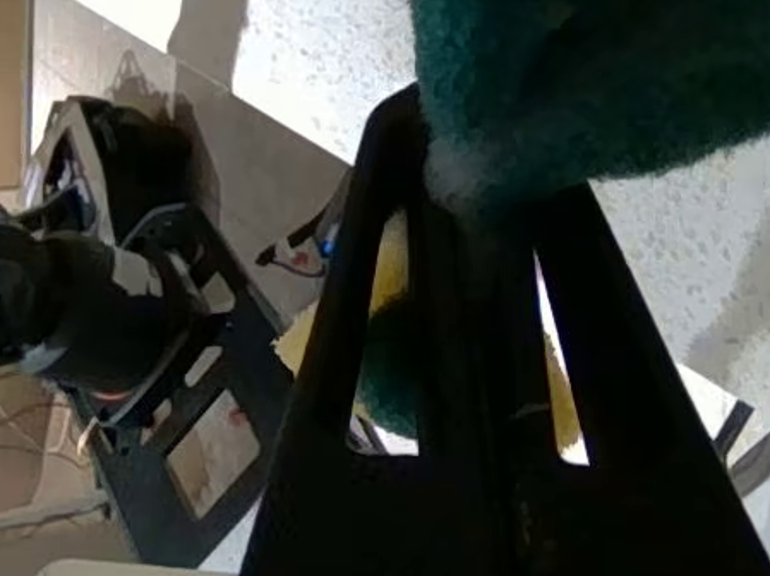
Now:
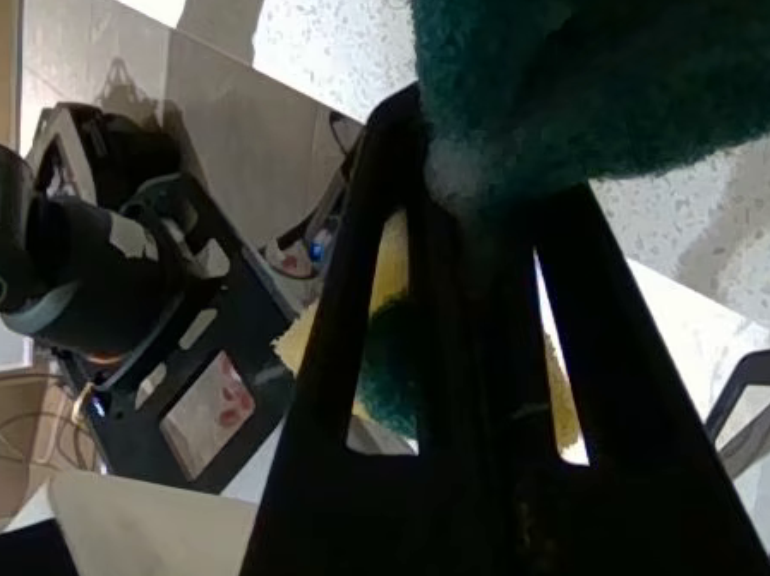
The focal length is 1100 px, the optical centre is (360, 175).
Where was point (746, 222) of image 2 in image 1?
[760, 315]
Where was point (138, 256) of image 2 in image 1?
[141, 293]
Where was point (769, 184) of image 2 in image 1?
out of view
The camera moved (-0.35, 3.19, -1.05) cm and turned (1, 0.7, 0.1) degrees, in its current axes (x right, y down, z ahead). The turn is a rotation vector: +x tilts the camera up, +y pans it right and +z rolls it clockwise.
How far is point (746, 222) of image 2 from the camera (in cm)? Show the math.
Match in image 1: (760, 315)
Lens distortion: small
Corrected for the turn = (760, 315) rotated by (-1, -0.7, -0.1) degrees = (746, 333)
Shift in y = 333 - 222 = 111 px
Pixels from centre = 333 - 175 = 158 px
Depth = (focal length * move down - pixels from centre * move ahead) / shift = (1100 * 3.19 - 158 * (-1.05)) / 111 = (3509 - (-165.9)) / 111 = 3674.9 / 111 = 33.1 cm
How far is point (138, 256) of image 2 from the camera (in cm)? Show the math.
Match in image 1: (141, 293)
Lens distortion: small
Corrected for the turn = (141, 293) rotated by (-1, -0.7, -0.1) degrees = (127, 313)
Shift in y = 313 - 256 = 57 px
Pixels from centre = 313 - 175 = 138 px
Depth = (focal length * move down - pixels from centre * move ahead) / shift = (1100 * 3.19 - 138 * (-1.05)) / 57 = (3509 - (-144.9)) / 57 = 3653.9 / 57 = 64.1 cm
